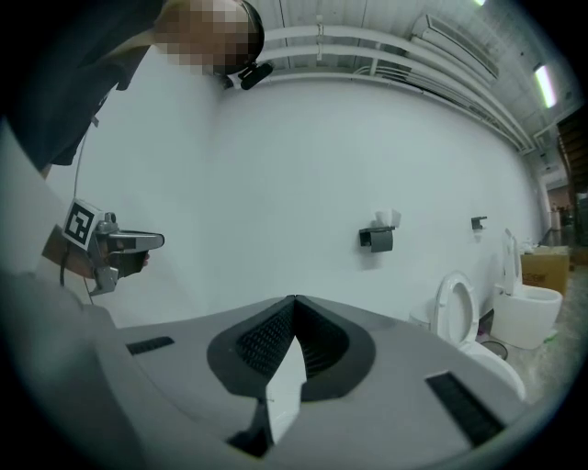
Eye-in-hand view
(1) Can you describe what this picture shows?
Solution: A fisheye view from a gripper shows a room with white walls, toilets and wall-mounted paper holders, with a person with a blurred face leaning in at the upper left.
(2) How far apart are the spot at x=377, y=227 and the spot at x=338, y=197 in real space, point to point? [inches]
Solution: 11.4
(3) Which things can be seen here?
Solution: There are toilets, wall-mounted paper holders, a cardboard box, overhead pipes, a ceiling light, a person and parts of a gripper.
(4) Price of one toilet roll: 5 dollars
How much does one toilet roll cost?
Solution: One toilet roll costs 5 dollars.
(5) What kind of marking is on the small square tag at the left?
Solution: It has a black and white blocky square pattern, like a printed marker.
(6) The spot at x=206, y=271 to the paper holder seen at x=377, y=237, how far? [inches]
Solution: 43.8
(7) Find which of the paper holder seen at x=377, y=237 and the spot at x=206, y=271 lies farther from the camera.
Solution: spot at x=206, y=271
